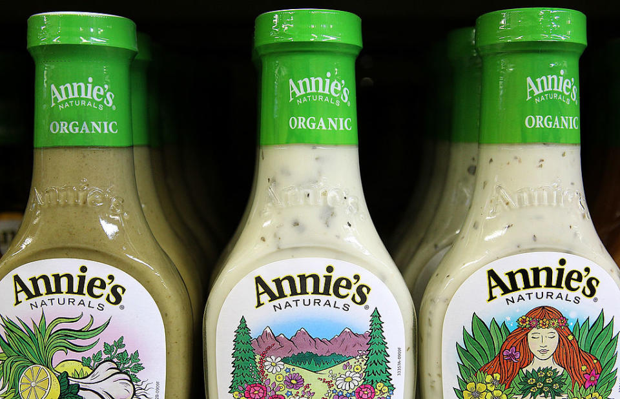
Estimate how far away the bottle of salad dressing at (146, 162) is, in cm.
39.0
